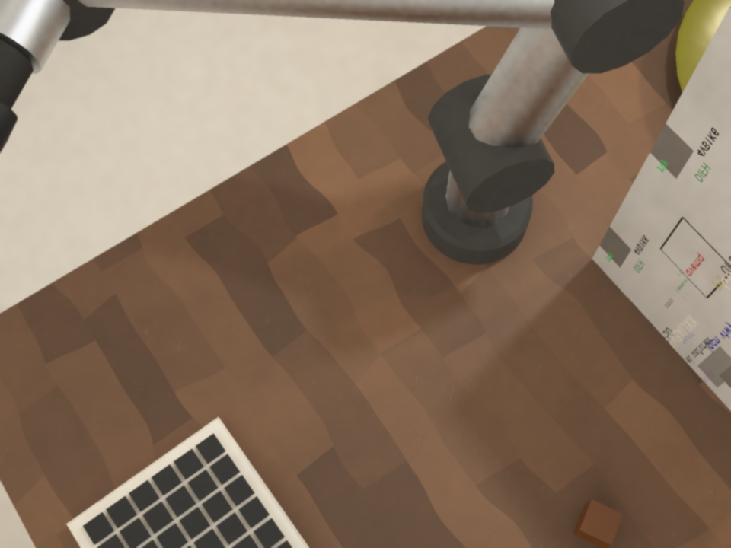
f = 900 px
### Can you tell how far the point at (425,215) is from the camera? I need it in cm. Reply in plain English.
The depth of the point at (425,215) is 71.8 cm.

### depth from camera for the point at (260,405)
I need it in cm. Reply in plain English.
Relative to the camera, the point at (260,405) sits at a depth of 69.0 cm.

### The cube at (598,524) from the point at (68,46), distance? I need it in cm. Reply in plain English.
The estimated distance from the point at (68,46) to the cube at (598,524) is 146.5 cm.

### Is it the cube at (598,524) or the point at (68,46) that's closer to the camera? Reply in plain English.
Comparing how far the cube at (598,524) and the point at (68,46) are from the camera, the nearer is the cube at (598,524).

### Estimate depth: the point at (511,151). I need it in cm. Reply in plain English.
Measured from the camera, the point at (511,151) is 60.1 cm away.

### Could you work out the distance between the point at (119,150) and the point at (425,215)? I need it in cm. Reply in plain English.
The actual distance between the point at (119,150) and the point at (425,215) is close to 107.0 cm.

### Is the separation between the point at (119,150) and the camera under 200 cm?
yes

